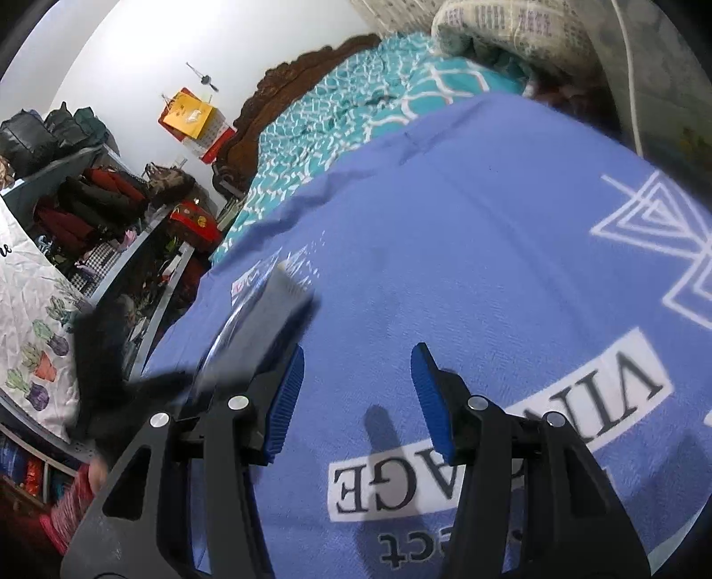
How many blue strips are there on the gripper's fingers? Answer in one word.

Two

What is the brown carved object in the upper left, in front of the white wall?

A wooden headboard

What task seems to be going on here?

Handling a grey item on a bed

Give me the range from the camera to the blue blanket @ <445, 222>. (in centimetres)

19.9

How far is the blue blanket @ <445, 222> to the surface at <362, 254> (centimetres)?

8.3

How much further from the camera does the carved wooden headboard @ <289, 80> appear to be than the surface at <512, 267> (centimetres)?

146.6

